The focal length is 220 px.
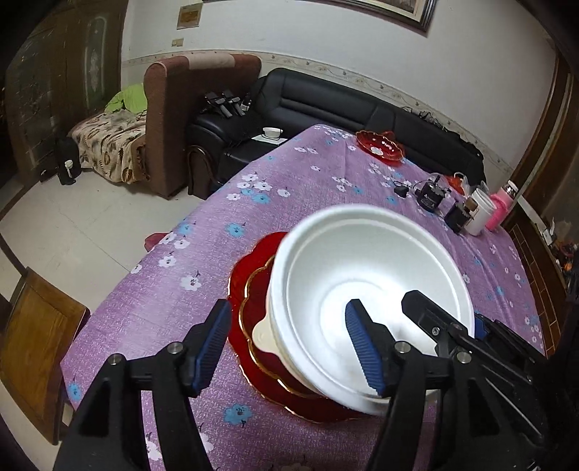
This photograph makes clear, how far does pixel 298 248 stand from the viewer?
15.2 centimetres

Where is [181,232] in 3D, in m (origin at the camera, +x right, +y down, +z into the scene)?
(-0.138, -0.016, 0.261)

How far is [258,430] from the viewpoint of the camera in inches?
5.41

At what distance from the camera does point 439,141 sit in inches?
46.65

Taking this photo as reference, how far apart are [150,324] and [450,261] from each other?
275 millimetres

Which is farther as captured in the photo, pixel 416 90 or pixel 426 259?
pixel 416 90

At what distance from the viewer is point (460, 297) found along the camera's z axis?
131 mm

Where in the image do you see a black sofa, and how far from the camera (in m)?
(344, 101), 1.249 m

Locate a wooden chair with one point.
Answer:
(36, 344)

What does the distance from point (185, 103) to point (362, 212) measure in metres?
1.269

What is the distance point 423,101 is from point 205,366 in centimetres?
190.4

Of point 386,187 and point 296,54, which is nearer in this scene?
point 386,187

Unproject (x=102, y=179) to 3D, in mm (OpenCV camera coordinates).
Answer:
(-1612, -563, 1359)

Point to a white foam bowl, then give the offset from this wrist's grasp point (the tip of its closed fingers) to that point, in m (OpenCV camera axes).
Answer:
(373, 275), offset (0.074, -0.007, 0.053)

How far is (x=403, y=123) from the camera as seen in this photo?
3.969 feet

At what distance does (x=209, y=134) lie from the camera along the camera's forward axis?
3.596 ft

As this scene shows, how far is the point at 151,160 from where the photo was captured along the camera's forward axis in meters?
1.136

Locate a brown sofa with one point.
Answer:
(170, 120)

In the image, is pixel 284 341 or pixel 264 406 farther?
pixel 264 406

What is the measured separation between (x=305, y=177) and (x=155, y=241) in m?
0.741

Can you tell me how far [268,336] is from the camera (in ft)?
0.453
